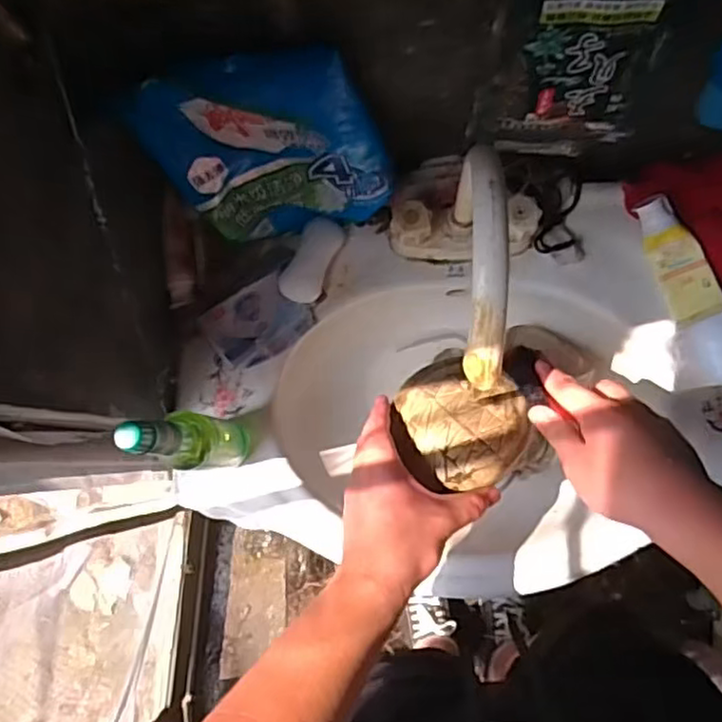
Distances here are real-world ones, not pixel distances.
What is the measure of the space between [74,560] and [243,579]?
420 millimetres

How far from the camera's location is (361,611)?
419mm

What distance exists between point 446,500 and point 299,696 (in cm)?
17.2

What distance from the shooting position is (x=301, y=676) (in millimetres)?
384

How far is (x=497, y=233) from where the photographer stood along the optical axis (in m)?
0.415

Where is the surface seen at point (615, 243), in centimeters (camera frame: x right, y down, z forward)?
(24.7, -11.4, 64.9)

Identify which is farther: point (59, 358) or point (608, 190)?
point (608, 190)

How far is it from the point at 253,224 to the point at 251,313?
87mm

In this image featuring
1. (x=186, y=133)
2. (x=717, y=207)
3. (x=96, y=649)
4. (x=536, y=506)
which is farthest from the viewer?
(x=96, y=649)

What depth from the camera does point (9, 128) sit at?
400mm

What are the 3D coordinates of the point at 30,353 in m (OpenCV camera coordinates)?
(-0.215, -0.005, 0.435)

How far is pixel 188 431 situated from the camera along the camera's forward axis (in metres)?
0.531

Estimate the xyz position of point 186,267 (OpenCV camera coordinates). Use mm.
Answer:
(-177, -95, 678)

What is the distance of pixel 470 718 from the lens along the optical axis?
491mm

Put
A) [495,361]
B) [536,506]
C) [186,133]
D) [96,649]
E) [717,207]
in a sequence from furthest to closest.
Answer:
[96,649] → [536,506] → [717,207] → [186,133] → [495,361]

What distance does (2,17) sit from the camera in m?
0.276

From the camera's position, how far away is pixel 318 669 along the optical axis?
389 mm

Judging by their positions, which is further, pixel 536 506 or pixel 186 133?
pixel 536 506

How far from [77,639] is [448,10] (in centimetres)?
149.0

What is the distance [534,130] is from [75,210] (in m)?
0.313

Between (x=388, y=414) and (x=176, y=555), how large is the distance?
0.827 meters

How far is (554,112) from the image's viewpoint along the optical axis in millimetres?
363

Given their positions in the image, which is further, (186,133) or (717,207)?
(717,207)
